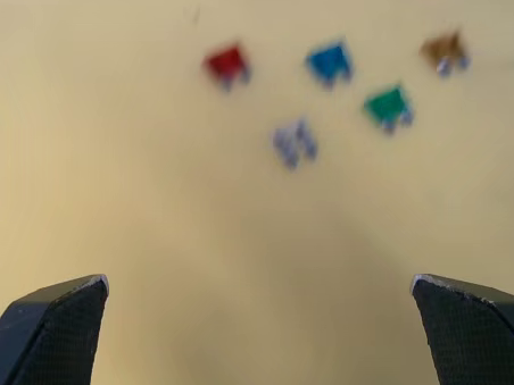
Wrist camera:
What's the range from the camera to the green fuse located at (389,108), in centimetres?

20.0 cm.

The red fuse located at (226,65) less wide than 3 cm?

Yes.

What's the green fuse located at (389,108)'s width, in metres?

0.017 m.

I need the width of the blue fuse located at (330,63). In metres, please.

0.018 m.

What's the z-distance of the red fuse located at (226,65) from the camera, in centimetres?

21.0 cm.

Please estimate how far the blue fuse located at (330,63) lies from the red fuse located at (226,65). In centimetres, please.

4.8 cm.

